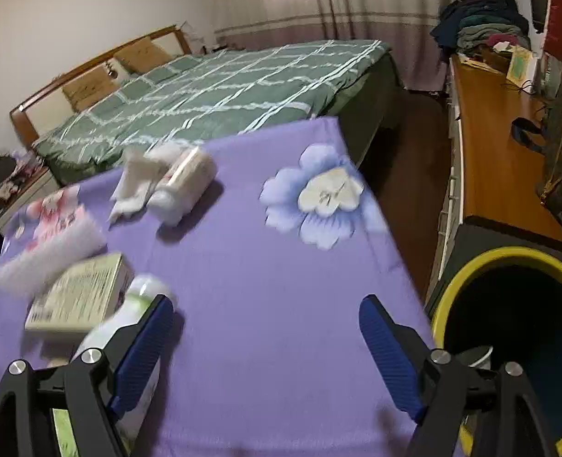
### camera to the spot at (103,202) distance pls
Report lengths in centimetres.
36.1

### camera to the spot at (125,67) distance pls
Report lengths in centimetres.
198.9

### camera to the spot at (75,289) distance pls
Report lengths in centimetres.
20.7

